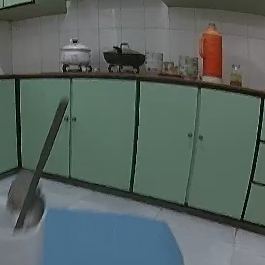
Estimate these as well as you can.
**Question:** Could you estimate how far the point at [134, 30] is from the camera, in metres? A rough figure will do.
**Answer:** 2.26m

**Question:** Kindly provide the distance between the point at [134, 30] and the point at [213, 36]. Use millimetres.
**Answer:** 812mm

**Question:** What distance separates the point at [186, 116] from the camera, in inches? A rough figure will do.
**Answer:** 66in

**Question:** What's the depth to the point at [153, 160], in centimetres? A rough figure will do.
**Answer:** 180cm

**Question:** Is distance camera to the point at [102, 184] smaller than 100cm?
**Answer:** nope

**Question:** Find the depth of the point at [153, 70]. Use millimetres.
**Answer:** 1832mm

